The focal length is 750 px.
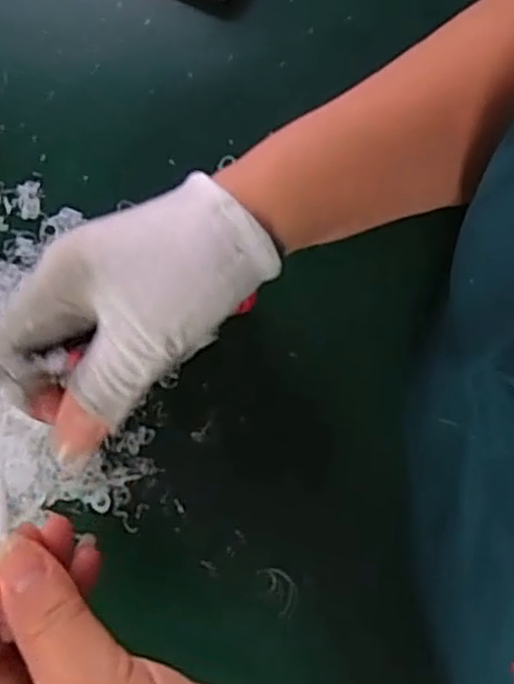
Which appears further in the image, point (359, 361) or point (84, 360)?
point (359, 361)

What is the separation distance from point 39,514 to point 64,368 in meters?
0.10

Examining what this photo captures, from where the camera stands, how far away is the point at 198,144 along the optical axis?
38.9 centimetres

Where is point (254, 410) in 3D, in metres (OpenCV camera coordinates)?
(-0.002, 0.031, 0.372)

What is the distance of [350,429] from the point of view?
0.37 metres

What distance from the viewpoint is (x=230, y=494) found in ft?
1.21

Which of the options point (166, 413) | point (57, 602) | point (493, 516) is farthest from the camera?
point (166, 413)

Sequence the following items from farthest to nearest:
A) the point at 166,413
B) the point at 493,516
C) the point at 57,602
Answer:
the point at 166,413 → the point at 57,602 → the point at 493,516

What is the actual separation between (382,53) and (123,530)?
0.926ft

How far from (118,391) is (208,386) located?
0.09 meters

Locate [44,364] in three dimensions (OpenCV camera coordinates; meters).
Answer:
(-0.079, 0.007, 0.284)

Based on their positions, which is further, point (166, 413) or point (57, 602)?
point (166, 413)

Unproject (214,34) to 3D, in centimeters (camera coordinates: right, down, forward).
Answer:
(-2.4, -17.3, 39.8)

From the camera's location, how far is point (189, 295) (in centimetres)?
27.8

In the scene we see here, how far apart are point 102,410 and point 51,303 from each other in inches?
1.74

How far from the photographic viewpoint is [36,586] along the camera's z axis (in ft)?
0.87

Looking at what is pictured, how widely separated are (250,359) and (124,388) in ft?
0.33

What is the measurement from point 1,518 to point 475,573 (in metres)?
0.16

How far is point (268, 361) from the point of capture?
37.2cm

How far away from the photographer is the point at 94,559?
0.30 meters

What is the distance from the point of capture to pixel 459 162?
334mm

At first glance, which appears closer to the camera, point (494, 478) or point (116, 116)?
point (494, 478)

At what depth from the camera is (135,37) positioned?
0.40 metres
